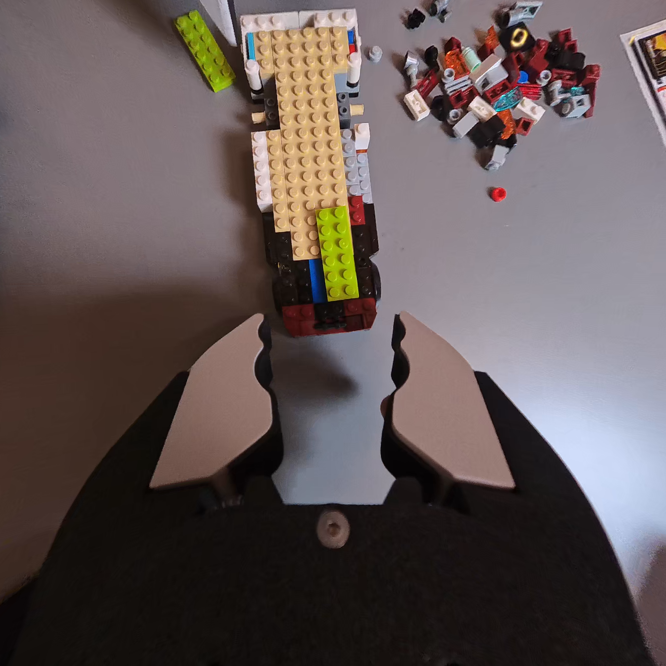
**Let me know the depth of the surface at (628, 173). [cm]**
17.4

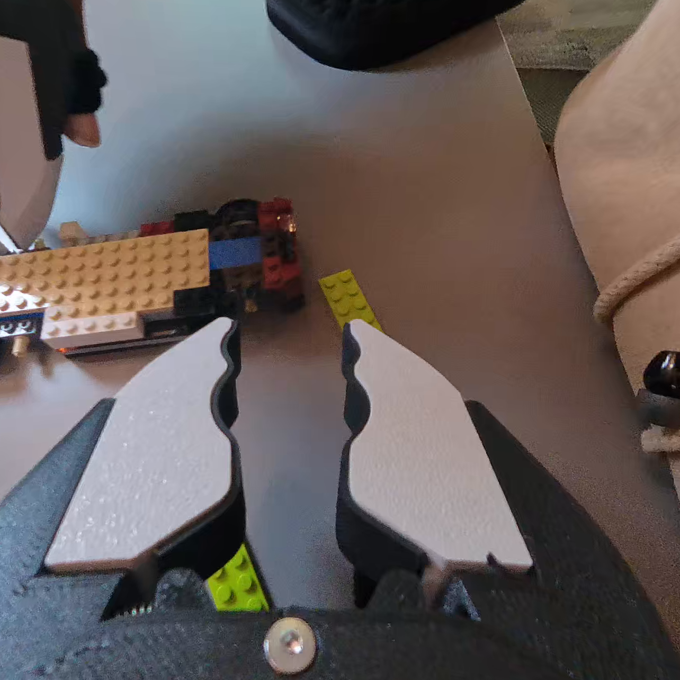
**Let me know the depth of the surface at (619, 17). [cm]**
160.4

